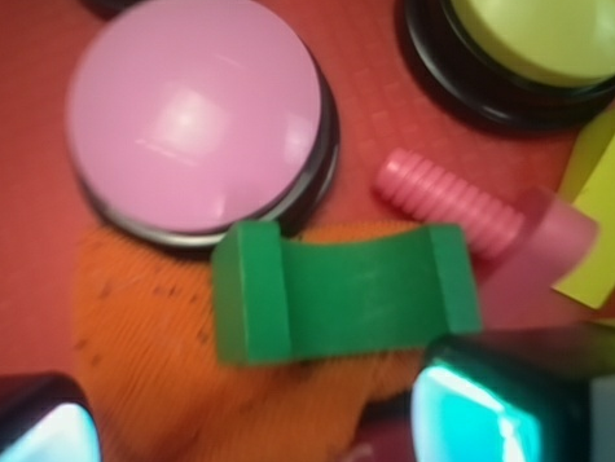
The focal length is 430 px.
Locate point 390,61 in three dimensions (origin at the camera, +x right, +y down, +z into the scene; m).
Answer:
(0.030, -0.061, 0.158)

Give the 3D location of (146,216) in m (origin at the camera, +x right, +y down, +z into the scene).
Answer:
(-0.043, -0.004, 0.112)

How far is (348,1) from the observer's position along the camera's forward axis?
0.527 ft

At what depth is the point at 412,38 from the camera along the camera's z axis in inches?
5.85

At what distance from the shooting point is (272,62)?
0.12 m

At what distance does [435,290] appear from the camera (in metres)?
0.11

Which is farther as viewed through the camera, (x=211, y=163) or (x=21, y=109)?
(x=21, y=109)

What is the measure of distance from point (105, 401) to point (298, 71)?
4.06 inches

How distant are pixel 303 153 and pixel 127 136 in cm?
4.8

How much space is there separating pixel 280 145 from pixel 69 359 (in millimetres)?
104

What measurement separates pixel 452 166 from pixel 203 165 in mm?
90

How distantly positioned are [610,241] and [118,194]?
6.22 inches

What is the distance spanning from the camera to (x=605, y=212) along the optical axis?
0.477 feet

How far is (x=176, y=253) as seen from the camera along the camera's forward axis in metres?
0.12

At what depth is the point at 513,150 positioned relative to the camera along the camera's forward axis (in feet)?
0.52

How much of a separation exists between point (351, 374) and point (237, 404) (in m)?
0.03

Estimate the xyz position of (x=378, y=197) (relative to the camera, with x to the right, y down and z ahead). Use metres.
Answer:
(0.024, -0.012, 0.150)

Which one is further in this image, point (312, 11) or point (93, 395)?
point (312, 11)

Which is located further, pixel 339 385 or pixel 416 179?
pixel 416 179

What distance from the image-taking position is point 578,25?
129 millimetres

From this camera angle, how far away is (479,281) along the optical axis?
130 millimetres
